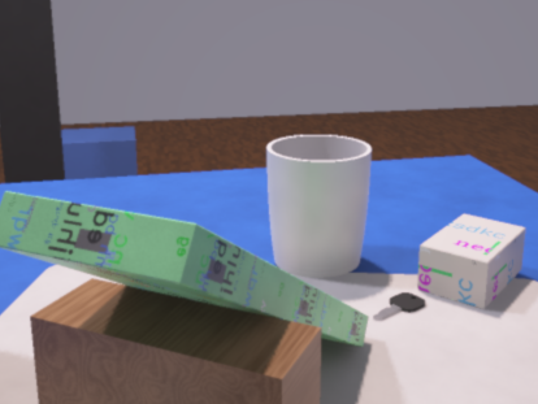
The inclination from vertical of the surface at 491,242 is 90°.
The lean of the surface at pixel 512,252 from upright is 0°.
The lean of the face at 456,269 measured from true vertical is 0°.
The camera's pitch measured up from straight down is 70°.
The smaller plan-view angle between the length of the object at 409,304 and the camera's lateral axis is 38°.
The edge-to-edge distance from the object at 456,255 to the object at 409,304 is 0.5 inches.
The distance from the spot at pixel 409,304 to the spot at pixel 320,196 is 4.1 inches.
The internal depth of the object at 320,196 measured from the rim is 3.6 inches.
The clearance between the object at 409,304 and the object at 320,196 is 2.1 inches.
